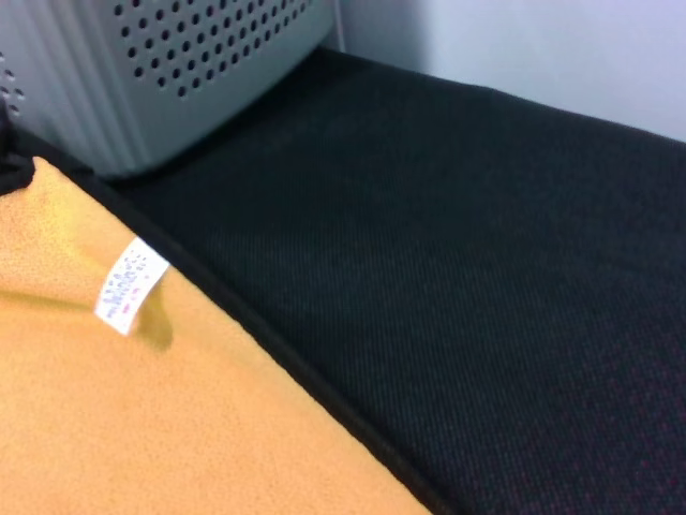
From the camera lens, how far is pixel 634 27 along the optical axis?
22.3 centimetres

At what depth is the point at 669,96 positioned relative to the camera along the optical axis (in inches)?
8.97

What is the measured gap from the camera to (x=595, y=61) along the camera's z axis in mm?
239
